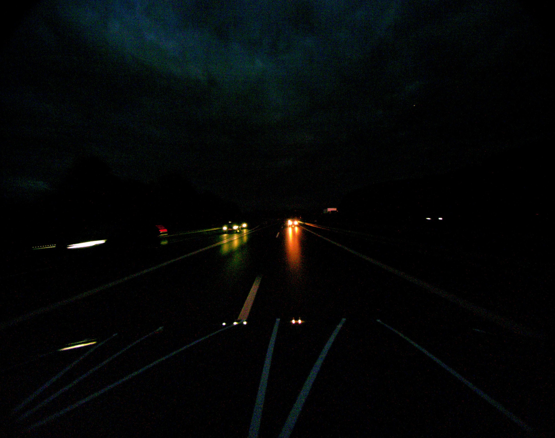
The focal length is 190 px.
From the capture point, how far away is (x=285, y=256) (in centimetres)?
869

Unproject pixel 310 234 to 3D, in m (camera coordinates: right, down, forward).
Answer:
(3.20, 1.32, 19.80)

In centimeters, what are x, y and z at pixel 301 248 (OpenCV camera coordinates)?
(128, 152, 1079)

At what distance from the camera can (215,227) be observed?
3730 centimetres

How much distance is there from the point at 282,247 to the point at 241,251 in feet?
8.13

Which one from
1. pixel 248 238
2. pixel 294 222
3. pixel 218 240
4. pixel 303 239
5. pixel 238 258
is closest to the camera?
pixel 238 258

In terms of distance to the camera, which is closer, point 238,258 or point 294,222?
point 238,258

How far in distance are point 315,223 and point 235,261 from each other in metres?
20.8

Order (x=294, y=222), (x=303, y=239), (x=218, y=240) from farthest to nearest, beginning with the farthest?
(x=294, y=222) → (x=218, y=240) → (x=303, y=239)

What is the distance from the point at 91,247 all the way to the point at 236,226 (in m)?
19.9

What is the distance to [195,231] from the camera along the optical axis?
23247mm

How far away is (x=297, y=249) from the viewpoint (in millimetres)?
10569

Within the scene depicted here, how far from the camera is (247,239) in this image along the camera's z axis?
1636 cm

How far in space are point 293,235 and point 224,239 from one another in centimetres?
644

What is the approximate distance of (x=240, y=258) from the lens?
864cm

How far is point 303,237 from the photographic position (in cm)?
1648

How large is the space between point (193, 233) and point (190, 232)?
662 millimetres

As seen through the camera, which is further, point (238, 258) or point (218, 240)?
point (218, 240)

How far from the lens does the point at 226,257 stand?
29.0 feet

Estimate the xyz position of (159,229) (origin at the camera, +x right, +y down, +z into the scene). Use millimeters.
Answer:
(-6312, 429, 10306)

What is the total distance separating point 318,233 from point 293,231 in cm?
546

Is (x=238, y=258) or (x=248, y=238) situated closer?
(x=238, y=258)

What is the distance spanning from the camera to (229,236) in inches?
806
